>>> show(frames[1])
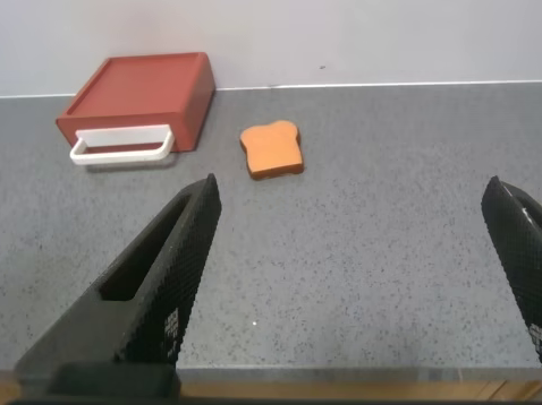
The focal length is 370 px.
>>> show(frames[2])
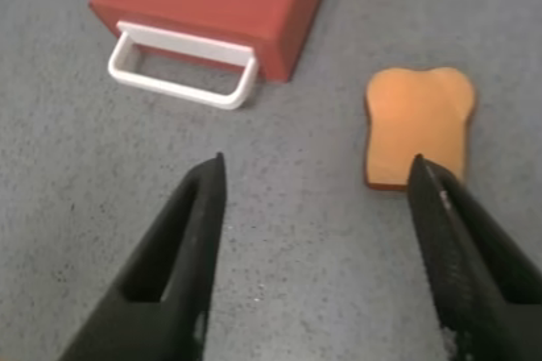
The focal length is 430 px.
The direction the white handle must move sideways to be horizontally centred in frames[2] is right.
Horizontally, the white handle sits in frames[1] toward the left.
